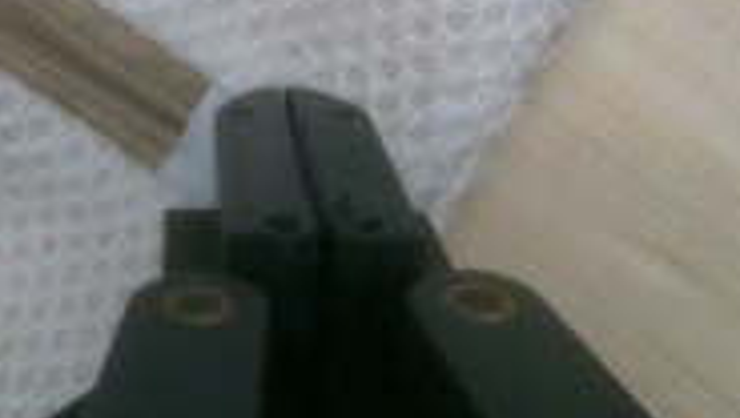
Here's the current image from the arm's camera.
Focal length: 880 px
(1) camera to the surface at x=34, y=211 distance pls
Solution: 11.3 centimetres.
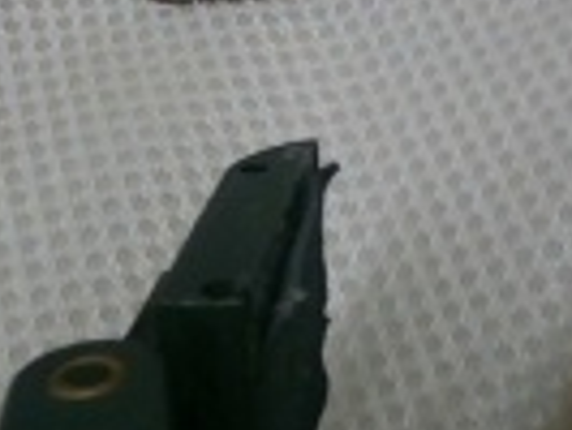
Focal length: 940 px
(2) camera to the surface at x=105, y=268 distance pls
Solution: 14.2 centimetres.
